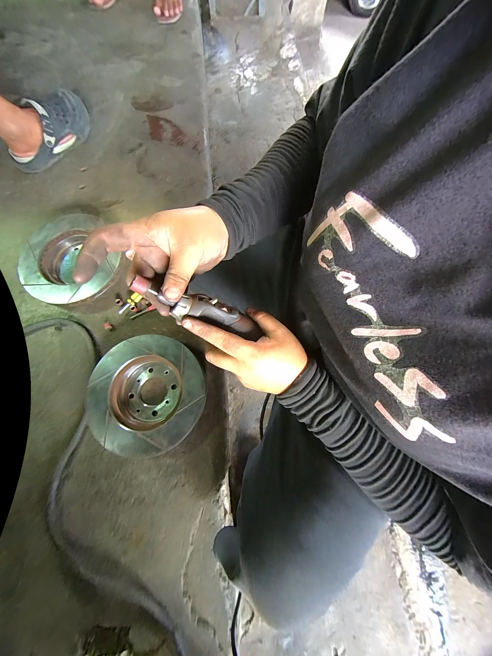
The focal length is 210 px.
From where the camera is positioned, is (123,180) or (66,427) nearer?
(66,427)

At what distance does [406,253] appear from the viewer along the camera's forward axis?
0.14 metres

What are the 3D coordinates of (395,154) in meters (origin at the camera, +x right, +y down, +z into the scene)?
(0.090, -0.105, 0.127)

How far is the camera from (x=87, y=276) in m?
0.17

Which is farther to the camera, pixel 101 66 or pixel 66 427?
pixel 101 66

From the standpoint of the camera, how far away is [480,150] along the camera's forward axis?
10.0 cm

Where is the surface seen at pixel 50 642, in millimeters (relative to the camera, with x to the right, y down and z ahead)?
(-364, 585, 389)

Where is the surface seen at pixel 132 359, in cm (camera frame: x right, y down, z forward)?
(-25.9, 7.3, 47.7)

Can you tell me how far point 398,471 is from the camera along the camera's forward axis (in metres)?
0.21

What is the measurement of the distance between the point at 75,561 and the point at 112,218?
0.84 m

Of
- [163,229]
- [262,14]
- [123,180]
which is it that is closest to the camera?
[163,229]

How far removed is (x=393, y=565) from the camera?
0.62 m

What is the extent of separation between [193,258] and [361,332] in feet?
0.52

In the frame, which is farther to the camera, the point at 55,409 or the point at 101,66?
the point at 101,66

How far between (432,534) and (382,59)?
0.38 meters

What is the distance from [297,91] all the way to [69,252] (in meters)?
1.37

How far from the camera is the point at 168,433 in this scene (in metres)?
0.44

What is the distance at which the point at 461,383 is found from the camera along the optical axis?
123 mm

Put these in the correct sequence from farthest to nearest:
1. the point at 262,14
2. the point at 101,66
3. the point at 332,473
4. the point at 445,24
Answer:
the point at 262,14, the point at 101,66, the point at 332,473, the point at 445,24

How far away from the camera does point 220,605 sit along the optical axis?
0.42 meters

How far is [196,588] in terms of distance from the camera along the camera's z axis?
1.385 feet

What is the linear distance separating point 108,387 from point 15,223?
608 mm

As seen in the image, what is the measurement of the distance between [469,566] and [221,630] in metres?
0.51
